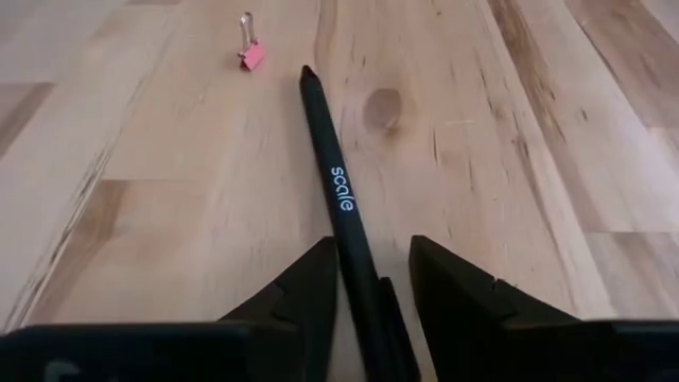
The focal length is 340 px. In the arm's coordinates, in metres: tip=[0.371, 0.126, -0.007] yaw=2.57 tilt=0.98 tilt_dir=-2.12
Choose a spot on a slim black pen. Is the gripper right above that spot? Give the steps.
Slim black pen: pixel (337, 191)
Spot straight below the gripper: (381, 256)
Gap right in the picture ≈ -0.014 m
Gap up in the picture ≈ 0.020 m
Picture right, in the arm's axes = (cos(yaw), sin(yaw)) = (cos(2.57), sin(2.57)) = (-0.841, 0.541)
Picture up, in the arm's axes = (-sin(yaw), cos(yaw)) = (-0.541, -0.841)
Move = gap right × picture right + gap up × picture up = -0.014 × (-0.841, 0.541) + 0.020 × (-0.541, -0.841) = (0.001, -0.024) m
Goal = tip + move = (0.371, 0.126) + (0.001, -0.024) = (0.372, 0.102) m
Length of the move = √(0.001² + (-0.024)²) = 0.024 m
Lined up (within 0.02 m)? 0.024 ≥ 0.02, so no
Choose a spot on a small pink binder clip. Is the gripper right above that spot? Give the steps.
Small pink binder clip: pixel (251, 53)
Spot straight below the gripper: (381, 256)
Gap right in the picture ≈ -0.059 m
Gap up in the picture ≈ 0.105 m
Picture right, in the arm's axes = (cos(yaw), sin(yaw)) = (cos(2.57), sin(2.57)) = (-0.841, 0.541)
Picture up, in the arm's axes = (-sin(yaw), cos(yaw)) = (-0.541, -0.841)
Move = gap right × picture right + gap up × picture up = -0.059 × (-0.841, 0.541) + 0.105 × (-0.541, -0.841) = (-0.007, -0.120) m
Goal = tip + move = (0.371, 0.126) + (-0.007, -0.120) = (0.364, 0.006) m
Length of the move = √((-0.007)² + (-0.120)²) = 0.120 m
Lined up (within 0.02 m)? 0.120 ≥ 0.02, so no
